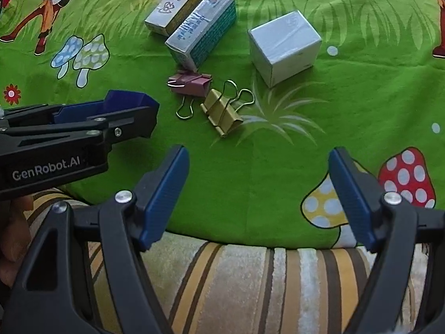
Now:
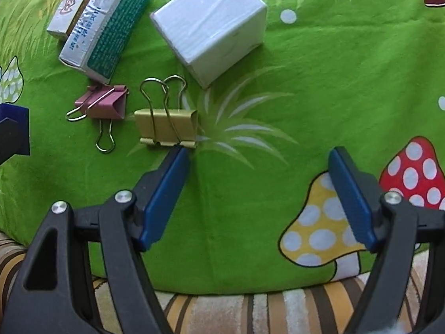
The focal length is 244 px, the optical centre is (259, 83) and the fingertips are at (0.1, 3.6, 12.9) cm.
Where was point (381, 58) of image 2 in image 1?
[392, 88]
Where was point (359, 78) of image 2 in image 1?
[374, 99]
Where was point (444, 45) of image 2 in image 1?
[443, 87]
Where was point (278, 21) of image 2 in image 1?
[325, 53]
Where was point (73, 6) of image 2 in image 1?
[172, 9]
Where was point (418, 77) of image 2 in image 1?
[417, 105]
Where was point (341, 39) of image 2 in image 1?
[366, 71]
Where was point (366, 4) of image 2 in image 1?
[388, 50]
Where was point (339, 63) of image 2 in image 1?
[361, 87]
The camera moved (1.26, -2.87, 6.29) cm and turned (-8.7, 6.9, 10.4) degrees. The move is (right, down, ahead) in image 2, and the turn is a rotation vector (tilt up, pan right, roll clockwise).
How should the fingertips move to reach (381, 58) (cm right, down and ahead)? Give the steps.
In image 1: (392, 88)
Lens distortion: too large to triangulate
Depth ≈ 13.8 cm
Right of the camera ≈ 7.6 cm
Down from the camera ≈ -1.6 cm
From the fingertips = (right, down, depth) - fingertips = (7.6, -1.6, 13.8) - (0.1, 3.6, 12.9) = (7.5, -5.2, 0.9) cm
If I closed now, would that point be between the fingertips? no
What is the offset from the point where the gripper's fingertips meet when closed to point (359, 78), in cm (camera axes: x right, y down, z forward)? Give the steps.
In image 1: (374, 99)
Lens distortion: noticeable, but triangulation still works here
Corrected for the turn = (374, 99) rotated by (8.7, -6.9, -10.4) degrees = (338, 45)
Parallax in y = 45 - 78 = -33 px
Pixels from centre = 45 - 83 = -38 px
Depth = (focal length · move down - pixels from centre · move ahead) / parallax = (244 · (-2.87) - (-38) · 6.29) / (-33) = (-700.28 - (-239.02)) / (-33) = -461.26 / (-33) = 14.0 cm
Right of the camera ≈ 6.1 cm
Down from the camera ≈ -0.3 cm
From the fingertips = (right, down, depth) - fingertips = (6.1, -0.3, 14.0) - (0.1, 3.6, 12.9) = (6.0, -3.9, 1.1) cm
If I closed now, would that point be between the fingertips? no
